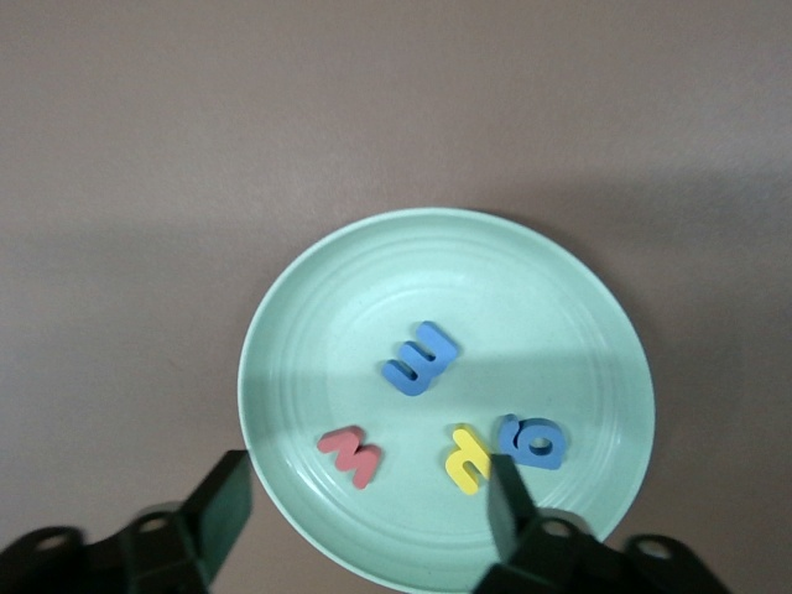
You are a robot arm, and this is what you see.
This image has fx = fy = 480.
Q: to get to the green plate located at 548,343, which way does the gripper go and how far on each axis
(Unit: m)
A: Right by 0.083 metres, up by 0.036 metres, forward by 0.073 metres.
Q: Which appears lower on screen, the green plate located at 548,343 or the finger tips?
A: The finger tips.
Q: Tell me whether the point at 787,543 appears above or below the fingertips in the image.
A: Below.
